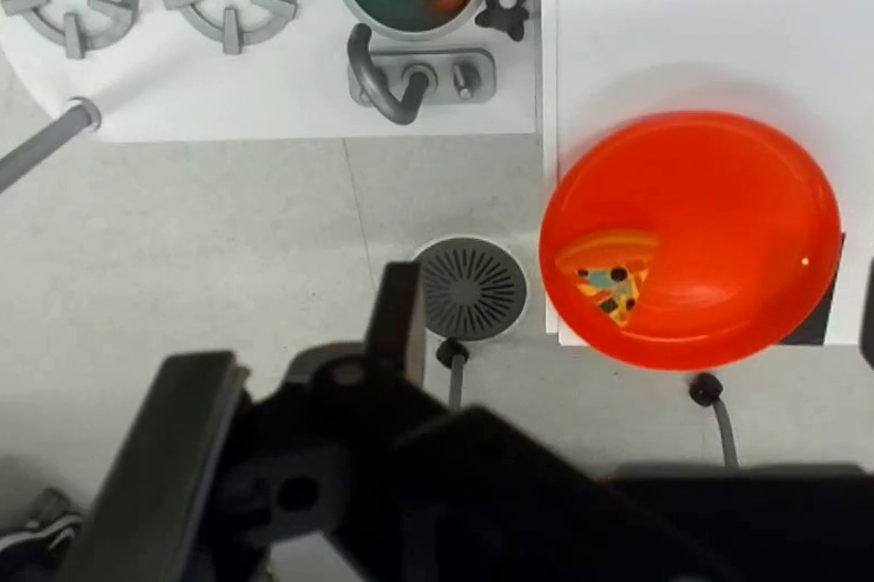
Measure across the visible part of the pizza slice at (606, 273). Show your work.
Actual span ≈ 5.8 cm
Edges: (586, 297), (643, 232)
Span in the image = √((643 − 586)² + (297 − 232)²) = 86 px
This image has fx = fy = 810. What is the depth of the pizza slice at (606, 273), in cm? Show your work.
Distance = focal length × actual span / span in the image = 810 × 5.8 / 86 = 54.6 cm
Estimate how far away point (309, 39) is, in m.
0.860
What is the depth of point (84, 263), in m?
1.522
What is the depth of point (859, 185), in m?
0.497
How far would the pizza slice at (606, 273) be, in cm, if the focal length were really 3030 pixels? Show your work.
Distance = focal length × actual span / span in the image = 3030 × 5.8 / 86 = 204.3 cm
